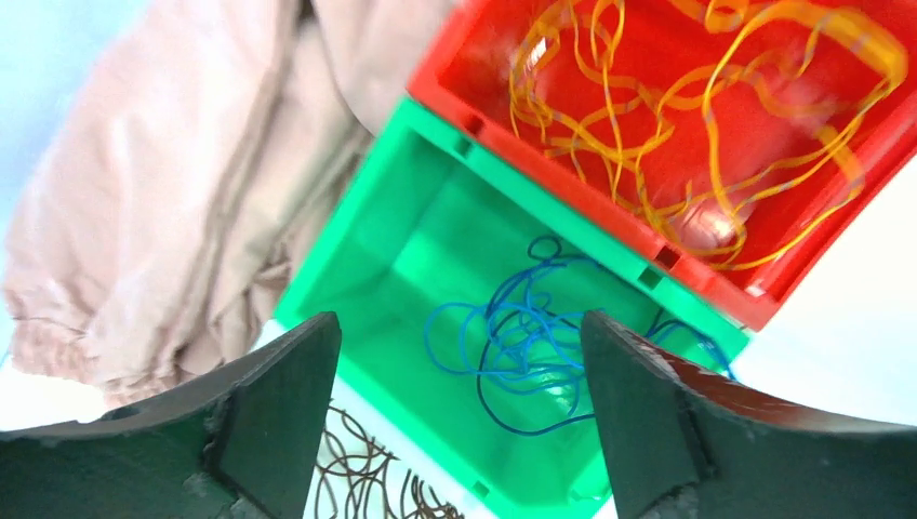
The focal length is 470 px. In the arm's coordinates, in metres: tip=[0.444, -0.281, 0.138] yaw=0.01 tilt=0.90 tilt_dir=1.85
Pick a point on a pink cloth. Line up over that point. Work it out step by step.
Pink cloth: pixel (186, 188)
Spot straight below the gripper: (528, 288)
Offset right in the picture ≈ -0.172 m
Offset up in the picture ≈ 0.057 m
Picture right, in the arm's axes = (cos(yaw), sin(yaw)) = (cos(0.01), sin(0.01)) = (1.000, 0.010)
Picture up, in the arm's axes = (-sin(yaw), cos(yaw)) = (-0.010, 1.000)
Move = offset right × picture right + offset up × picture up = -0.172 × (1.000, 0.010) + 0.057 × (-0.010, 1.000) = (-0.173, 0.055) m
Target = tip + move = (0.444, -0.281) + (-0.173, 0.055) = (0.271, -0.226) m
Length of the move = √((-0.173)² + 0.055²) = 0.182 m
Lined up before moving (within 0.02 m)? 0.182 ≥ 0.02, so no
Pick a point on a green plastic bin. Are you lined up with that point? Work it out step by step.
Green plastic bin: pixel (440, 216)
Spot straight below the gripper: (528, 288)
Offset right in the picture ≈ -0.052 m
Offset up in the picture ≈ 0.042 m
Picture right, in the arm's axes = (cos(yaw), sin(yaw)) = (cos(0.01), sin(0.01)) = (1.000, 0.010)
Picture up, in the arm's axes = (-sin(yaw), cos(yaw)) = (-0.010, 1.000)
Move = offset right × picture right + offset up × picture up = -0.052 × (1.000, 0.010) + 0.042 × (-0.010, 1.000) = (-0.052, 0.041) m
Target = tip + move = (0.444, -0.281) + (-0.052, 0.041) = (0.392, -0.240) m
Length of the move = √((-0.052)² + 0.041²) = 0.066 m
Lined up (within 0.02 m)? 0.066 ≥ 0.02, so no
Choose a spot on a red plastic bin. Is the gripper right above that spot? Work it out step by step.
Red plastic bin: pixel (460, 83)
Spot straight below the gripper: (528, 288)
Offset right in the picture ≈ -0.018 m
Offset up in the picture ≈ 0.095 m
Picture right, in the arm's axes = (cos(yaw), sin(yaw)) = (cos(0.01), sin(0.01)) = (1.000, 0.010)
Picture up, in the arm's axes = (-sin(yaw), cos(yaw)) = (-0.010, 1.000)
Move = offset right × picture right + offset up × picture up = -0.018 × (1.000, 0.010) + 0.095 × (-0.010, 1.000) = (-0.019, 0.095) m
Target = tip + move = (0.444, -0.281) + (-0.019, 0.095) = (0.425, -0.186) m
Length of the move = √((-0.019)² + 0.095²) = 0.097 m
Lined up (within 0.02 m)? 0.097 ≥ 0.02, so no
